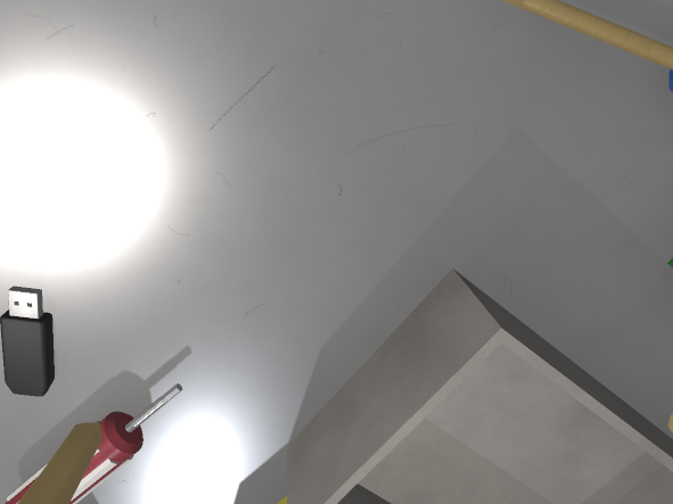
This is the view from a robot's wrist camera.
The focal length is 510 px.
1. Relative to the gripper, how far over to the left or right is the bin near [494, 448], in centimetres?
8.1 cm to the right
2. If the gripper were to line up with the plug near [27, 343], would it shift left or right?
Left
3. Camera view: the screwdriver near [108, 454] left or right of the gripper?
Left
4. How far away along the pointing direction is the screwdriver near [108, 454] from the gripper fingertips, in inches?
4.0 in
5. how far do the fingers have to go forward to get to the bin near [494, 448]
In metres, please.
0.122 m
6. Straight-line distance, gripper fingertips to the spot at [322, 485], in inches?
4.8 in
